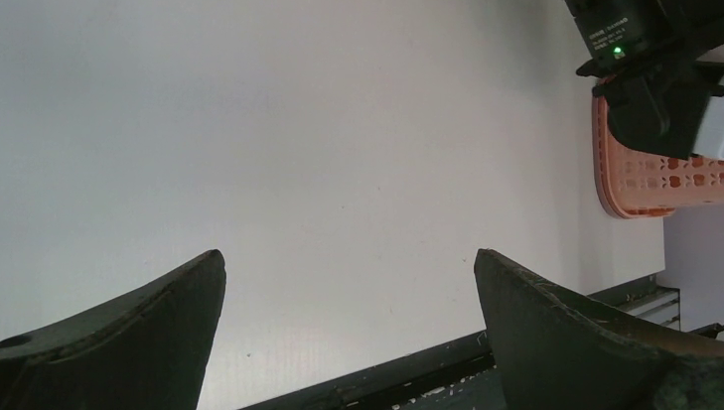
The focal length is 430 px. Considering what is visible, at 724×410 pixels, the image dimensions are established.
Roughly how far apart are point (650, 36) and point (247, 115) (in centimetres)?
29.9

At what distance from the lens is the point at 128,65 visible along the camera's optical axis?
0.22m

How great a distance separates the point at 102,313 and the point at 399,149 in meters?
0.28

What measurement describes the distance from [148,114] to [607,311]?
0.750 ft

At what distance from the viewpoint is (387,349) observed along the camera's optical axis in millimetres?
331

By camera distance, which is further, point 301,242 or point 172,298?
point 301,242

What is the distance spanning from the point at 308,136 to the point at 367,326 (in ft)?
0.48

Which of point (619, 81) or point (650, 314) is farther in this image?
point (650, 314)

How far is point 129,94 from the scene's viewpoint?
0.731ft

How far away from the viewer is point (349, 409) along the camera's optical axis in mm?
309

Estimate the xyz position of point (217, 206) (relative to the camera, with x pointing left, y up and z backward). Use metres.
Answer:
(0.086, -0.001, -0.252)

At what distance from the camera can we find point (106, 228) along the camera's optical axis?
0.21 metres

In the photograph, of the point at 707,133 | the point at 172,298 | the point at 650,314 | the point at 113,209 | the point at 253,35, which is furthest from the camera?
the point at 650,314

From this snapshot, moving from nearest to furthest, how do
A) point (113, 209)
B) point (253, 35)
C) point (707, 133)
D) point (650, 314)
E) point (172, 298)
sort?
point (172, 298), point (113, 209), point (253, 35), point (707, 133), point (650, 314)

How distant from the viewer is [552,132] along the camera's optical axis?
0.49 meters

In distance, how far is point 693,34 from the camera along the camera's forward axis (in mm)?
303

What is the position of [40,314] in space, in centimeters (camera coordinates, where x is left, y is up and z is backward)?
(15.2, -5.2, -19.7)

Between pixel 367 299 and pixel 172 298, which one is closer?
pixel 172 298

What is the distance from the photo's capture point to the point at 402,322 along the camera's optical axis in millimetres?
342

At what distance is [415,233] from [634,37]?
0.732ft

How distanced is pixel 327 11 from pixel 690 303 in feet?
2.54

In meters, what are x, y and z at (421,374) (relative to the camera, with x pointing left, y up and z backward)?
(-0.050, -0.143, -0.358)

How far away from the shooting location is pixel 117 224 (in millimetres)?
218
